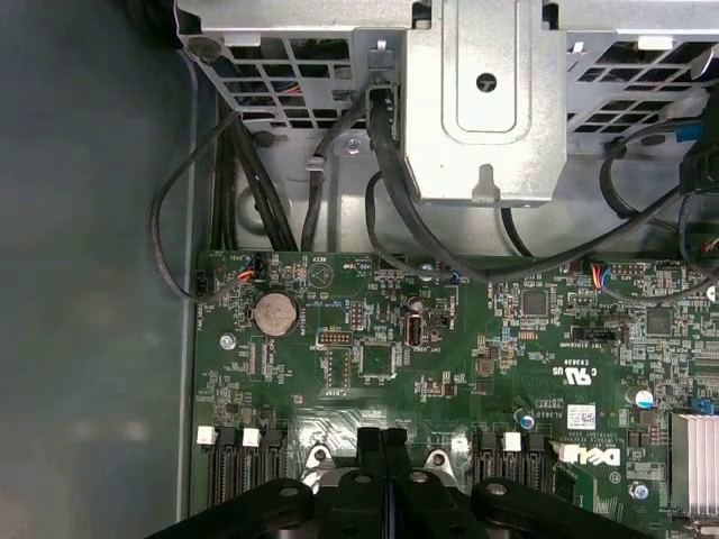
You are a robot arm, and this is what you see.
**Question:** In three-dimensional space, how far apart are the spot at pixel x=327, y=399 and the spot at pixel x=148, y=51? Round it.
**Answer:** My estimate is 7in.

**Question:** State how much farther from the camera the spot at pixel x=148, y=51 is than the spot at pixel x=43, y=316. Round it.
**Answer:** Looks like 2in.

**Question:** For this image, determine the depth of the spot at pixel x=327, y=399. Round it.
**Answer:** Somewhere near 8in.

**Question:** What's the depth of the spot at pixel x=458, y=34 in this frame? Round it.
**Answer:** Depth: 5in.

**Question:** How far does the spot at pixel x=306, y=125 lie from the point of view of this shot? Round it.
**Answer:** It's about 9in away.

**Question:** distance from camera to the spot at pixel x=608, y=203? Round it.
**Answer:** Around 8in.

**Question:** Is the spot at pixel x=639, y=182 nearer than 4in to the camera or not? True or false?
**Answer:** false

